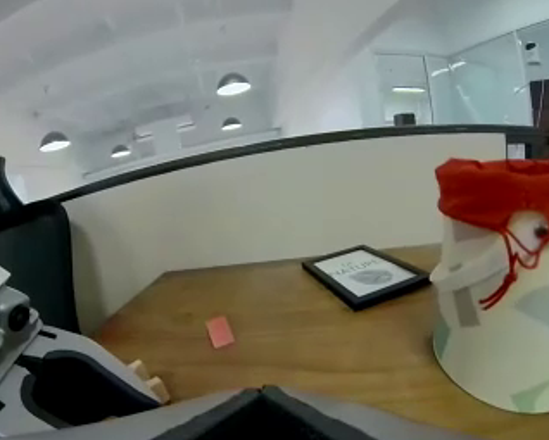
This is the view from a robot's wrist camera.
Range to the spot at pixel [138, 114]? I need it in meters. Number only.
4.931
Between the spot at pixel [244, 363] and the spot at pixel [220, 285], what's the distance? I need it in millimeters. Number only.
258
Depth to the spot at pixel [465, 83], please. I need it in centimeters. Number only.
321.6
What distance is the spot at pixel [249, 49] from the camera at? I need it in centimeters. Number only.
439.5
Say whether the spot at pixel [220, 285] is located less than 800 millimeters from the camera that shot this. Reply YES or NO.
YES
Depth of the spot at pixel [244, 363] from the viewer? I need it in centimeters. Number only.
27.9
